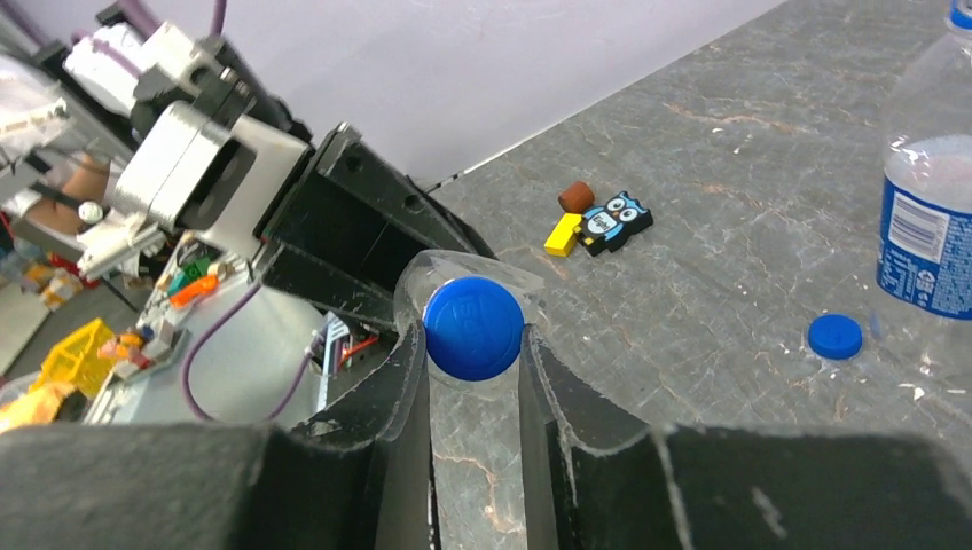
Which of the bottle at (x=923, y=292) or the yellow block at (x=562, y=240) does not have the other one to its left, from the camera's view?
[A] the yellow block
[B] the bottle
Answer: [A] the yellow block
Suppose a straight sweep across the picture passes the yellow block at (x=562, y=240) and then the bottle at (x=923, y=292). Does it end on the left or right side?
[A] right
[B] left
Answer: [A] right
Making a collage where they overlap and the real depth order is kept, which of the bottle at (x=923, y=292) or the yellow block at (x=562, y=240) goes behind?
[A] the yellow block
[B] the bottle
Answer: [A] the yellow block
